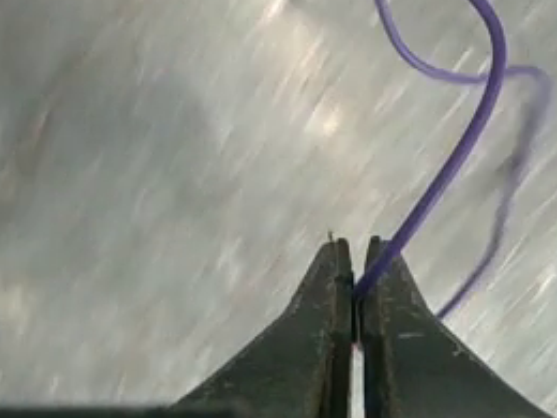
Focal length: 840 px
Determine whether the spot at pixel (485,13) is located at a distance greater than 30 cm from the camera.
Nope

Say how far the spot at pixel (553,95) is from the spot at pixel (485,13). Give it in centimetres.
3.2 cm

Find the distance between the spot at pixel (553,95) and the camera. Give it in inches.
8.3 in

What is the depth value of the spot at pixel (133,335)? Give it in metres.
0.197 m

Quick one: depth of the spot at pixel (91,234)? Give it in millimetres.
184 mm

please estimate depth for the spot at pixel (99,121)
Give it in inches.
6.9 in

